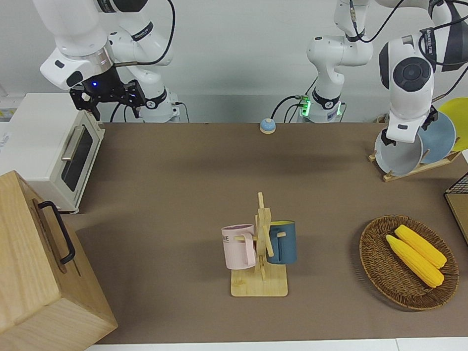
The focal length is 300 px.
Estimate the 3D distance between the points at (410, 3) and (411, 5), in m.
0.006
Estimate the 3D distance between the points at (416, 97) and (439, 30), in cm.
15.4
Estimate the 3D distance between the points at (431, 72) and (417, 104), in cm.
7.1
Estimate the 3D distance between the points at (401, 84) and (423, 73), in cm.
4.1
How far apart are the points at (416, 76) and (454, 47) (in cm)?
11.0
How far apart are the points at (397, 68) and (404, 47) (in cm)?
7.1
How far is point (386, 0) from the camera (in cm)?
77.2
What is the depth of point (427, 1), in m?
0.716
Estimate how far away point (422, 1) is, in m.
0.728
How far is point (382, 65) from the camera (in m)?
0.698
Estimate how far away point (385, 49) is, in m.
0.695
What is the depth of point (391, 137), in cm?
75.7
